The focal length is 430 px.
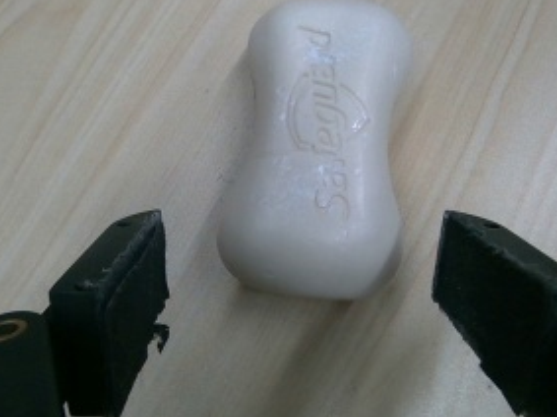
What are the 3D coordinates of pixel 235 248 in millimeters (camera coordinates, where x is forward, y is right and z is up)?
(113, -12, -11)

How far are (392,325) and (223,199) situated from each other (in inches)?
2.65

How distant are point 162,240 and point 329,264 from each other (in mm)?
42

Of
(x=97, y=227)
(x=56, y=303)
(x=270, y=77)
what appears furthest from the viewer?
(x=97, y=227)

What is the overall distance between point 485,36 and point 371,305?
105 millimetres

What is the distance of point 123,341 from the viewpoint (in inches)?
2.86

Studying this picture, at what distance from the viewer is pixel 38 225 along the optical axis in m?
0.14

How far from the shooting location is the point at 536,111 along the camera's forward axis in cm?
14.7

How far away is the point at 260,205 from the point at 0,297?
0.322 feet

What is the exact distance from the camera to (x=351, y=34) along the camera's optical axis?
0.12 m

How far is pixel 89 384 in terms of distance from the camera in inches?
2.69

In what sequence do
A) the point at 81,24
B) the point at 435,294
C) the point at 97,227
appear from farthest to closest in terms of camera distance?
1. the point at 81,24
2. the point at 97,227
3. the point at 435,294

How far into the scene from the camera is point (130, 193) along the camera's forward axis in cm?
14.6

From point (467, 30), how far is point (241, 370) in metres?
0.14

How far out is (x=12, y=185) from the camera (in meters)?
0.15

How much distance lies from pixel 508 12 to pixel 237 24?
99 millimetres

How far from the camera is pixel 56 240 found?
14.3 centimetres

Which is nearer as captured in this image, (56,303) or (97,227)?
(56,303)

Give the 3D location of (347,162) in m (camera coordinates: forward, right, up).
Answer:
(0.112, 0.018, 0.012)

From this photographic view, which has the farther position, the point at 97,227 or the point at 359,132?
the point at 97,227

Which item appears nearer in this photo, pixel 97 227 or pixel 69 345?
pixel 69 345

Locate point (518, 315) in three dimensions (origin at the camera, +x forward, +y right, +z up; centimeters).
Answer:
(7.4, 4.1, -1.8)

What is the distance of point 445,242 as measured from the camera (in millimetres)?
96
